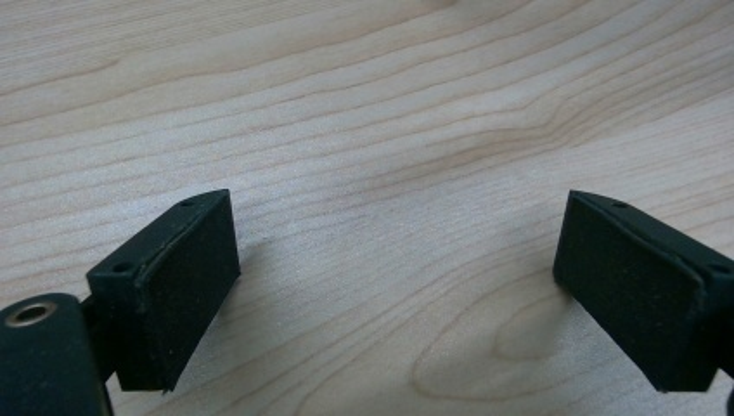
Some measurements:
Please determine whether the surface at (461, 262) is closer to the camera than the surface at (80, 65).
A. No
B. Yes
B
Give me the depth of the surface at (251, 325).
A. 9.3 cm
B. 16.4 cm
C. 29.0 cm
A
Does the gap between the lens and the surface at (587, 182) exceed 5 cm?
A. Yes
B. No
A
From this vantage point, how far off is the surface at (279, 299)?
A. 64.5 cm
B. 18.0 cm
C. 9.5 cm
D. 34.1 cm
C
I'd like the distance from the camera to the surface at (482, 255).
A. 5.1 cm
B. 2.6 cm
C. 10.1 cm
C
Where along the depth axis is the surface at (66, 167), counting from the camera?
A. 11.2 cm
B. 6.0 cm
C. 3.2 cm
D. 1.7 cm
A
